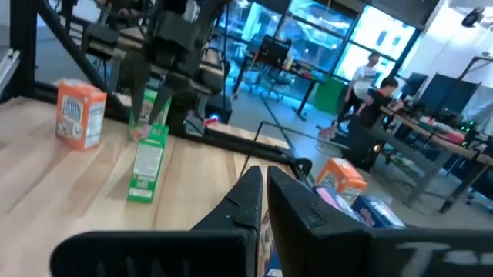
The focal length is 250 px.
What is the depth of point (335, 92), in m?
4.512
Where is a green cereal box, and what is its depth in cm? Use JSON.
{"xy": [132, 128], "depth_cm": 58.0}
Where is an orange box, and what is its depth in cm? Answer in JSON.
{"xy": [81, 101], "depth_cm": 46.5}
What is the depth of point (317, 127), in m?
4.238
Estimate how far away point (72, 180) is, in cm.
42.3
